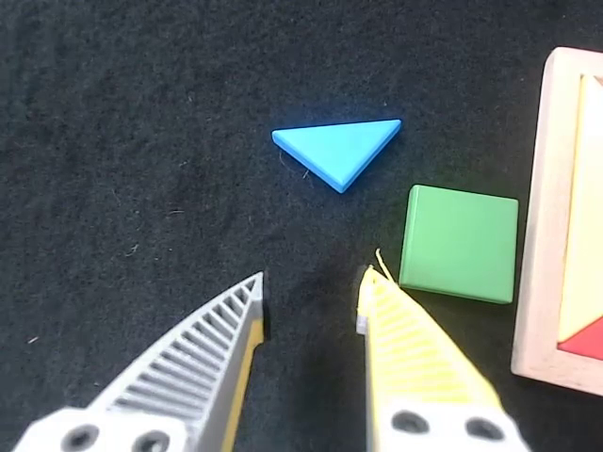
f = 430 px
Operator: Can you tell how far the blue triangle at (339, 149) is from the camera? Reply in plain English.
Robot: The camera is 156 millimeters from the blue triangle at (339, 149).
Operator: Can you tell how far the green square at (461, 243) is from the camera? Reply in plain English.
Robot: The camera is 141 millimeters from the green square at (461, 243).
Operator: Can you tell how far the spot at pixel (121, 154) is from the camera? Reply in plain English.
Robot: The camera is 171 millimeters from the spot at pixel (121, 154).
